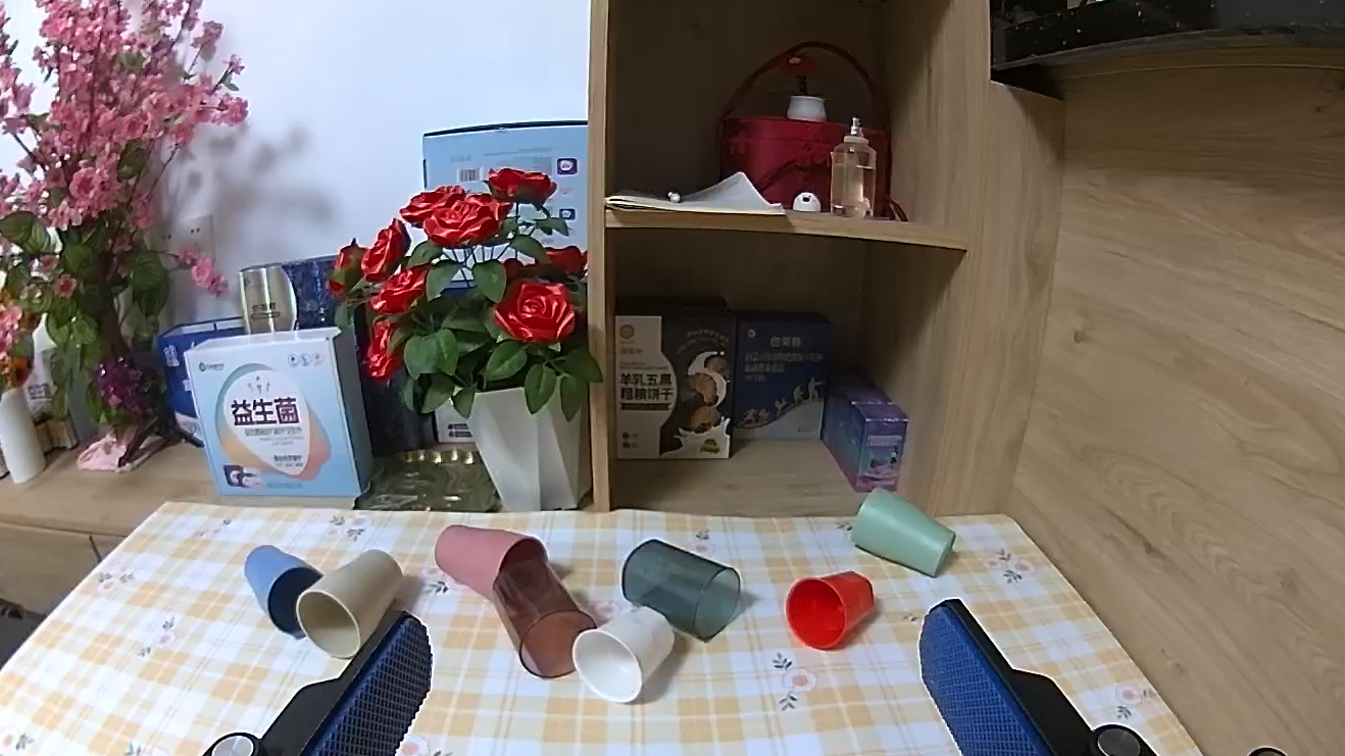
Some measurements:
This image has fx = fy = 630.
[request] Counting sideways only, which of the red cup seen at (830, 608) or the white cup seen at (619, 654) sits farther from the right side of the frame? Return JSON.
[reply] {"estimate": "the white cup"}
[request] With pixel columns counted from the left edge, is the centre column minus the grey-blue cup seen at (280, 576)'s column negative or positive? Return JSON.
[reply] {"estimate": "positive"}
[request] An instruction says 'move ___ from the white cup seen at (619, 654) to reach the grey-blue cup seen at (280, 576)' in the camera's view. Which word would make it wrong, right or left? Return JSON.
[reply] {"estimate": "right"}
